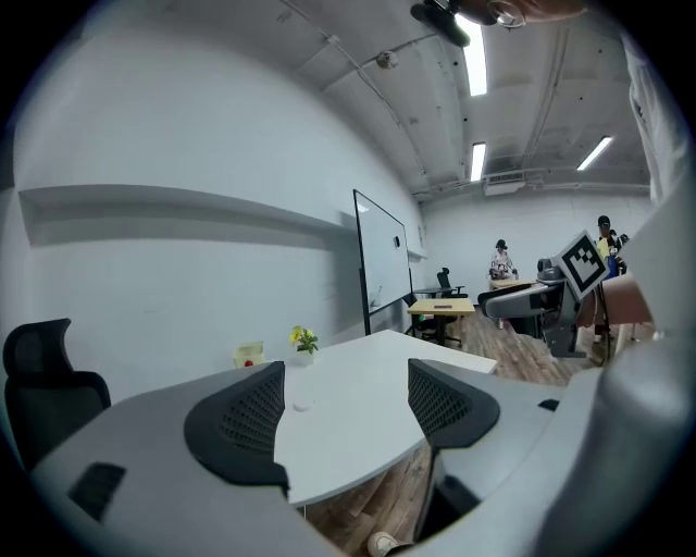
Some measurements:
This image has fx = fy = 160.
[INFO] real distance the surface at [377, 394] to the surface at [425, 275]: 463 cm
[INFO] the surface at [434, 390] range from camera: 6 cm
[INFO] depth excess of the surface at [333, 140] over the surface at [333, 355]: 59 cm
